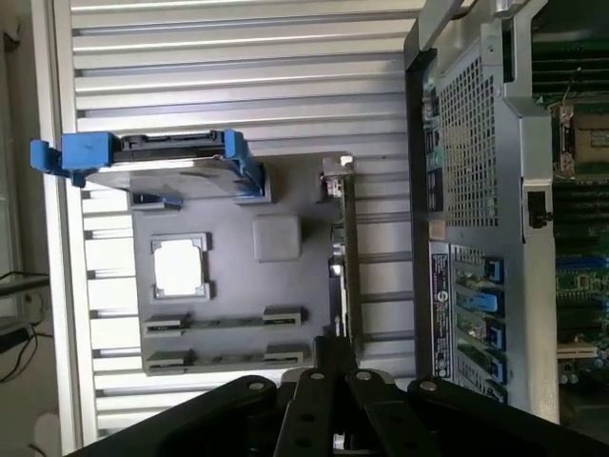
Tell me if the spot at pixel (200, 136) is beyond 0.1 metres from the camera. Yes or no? yes
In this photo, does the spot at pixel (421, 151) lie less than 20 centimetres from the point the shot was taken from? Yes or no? no
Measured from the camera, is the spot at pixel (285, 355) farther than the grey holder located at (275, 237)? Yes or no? yes
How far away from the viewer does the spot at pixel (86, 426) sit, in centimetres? approximately 37.3 centimetres
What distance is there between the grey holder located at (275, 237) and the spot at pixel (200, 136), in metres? approximately 0.072 metres
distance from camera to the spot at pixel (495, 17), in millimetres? approximately 214 millimetres
